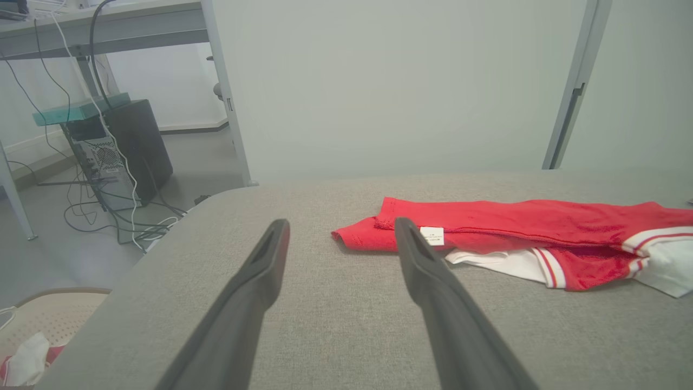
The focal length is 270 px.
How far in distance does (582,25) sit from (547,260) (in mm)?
784

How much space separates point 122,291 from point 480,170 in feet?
3.075

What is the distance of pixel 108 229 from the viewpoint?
48.45 inches

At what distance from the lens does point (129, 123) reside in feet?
4.141

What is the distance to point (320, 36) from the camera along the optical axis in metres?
0.694

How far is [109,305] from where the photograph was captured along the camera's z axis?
30.9 centimetres

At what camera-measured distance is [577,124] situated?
2.611 feet

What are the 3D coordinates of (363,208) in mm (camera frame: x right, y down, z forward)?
(28, -1, 429)

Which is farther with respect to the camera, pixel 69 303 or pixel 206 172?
pixel 206 172

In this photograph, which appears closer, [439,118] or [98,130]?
[439,118]

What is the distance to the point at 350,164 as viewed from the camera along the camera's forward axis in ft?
2.860

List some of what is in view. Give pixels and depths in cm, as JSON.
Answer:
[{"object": "pale basket", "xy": [54, 319], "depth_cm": 63.5}, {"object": "computer tower", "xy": [135, 147], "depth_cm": 129.6}]

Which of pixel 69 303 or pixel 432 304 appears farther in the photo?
pixel 69 303

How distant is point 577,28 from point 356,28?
0.593 metres

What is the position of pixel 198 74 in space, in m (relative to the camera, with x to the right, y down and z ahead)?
(-1.453, -1.331, 2.570)

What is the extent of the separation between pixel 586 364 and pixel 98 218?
6.000 feet

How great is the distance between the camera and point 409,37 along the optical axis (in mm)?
692

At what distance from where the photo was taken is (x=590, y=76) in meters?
0.728
